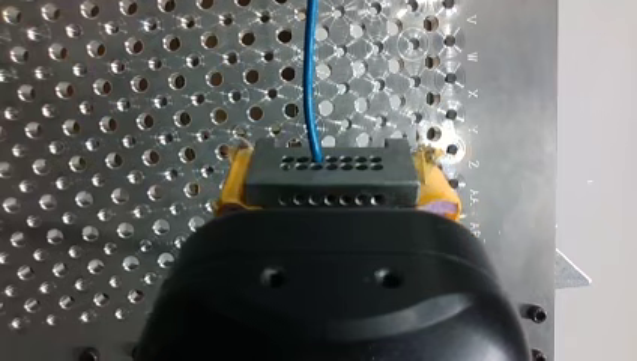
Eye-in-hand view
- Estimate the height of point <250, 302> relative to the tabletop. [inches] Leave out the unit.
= 7.5
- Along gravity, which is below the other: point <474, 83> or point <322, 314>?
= point <474, 83>
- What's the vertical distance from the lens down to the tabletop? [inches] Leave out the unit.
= 10.1
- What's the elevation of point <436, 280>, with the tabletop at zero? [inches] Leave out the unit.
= 7.4
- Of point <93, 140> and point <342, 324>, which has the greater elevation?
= point <342, 324>
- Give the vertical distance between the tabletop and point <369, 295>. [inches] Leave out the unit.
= 7.5
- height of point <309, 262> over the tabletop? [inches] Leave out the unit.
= 7.2
